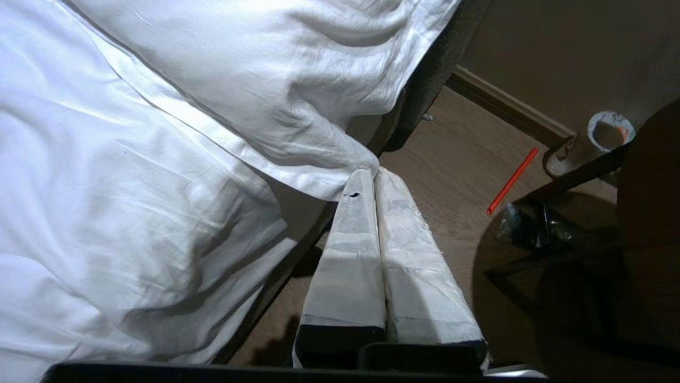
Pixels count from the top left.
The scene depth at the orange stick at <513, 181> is 35.1 in.
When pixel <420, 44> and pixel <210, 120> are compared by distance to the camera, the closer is pixel <210, 120>.
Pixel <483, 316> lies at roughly 31.1 in from the camera.
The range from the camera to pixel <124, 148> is 10.0 in.
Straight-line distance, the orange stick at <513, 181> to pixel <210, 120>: 33.0 in.
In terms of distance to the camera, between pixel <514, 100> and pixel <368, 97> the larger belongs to pixel <514, 100>.
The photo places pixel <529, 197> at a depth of 34.2 in.
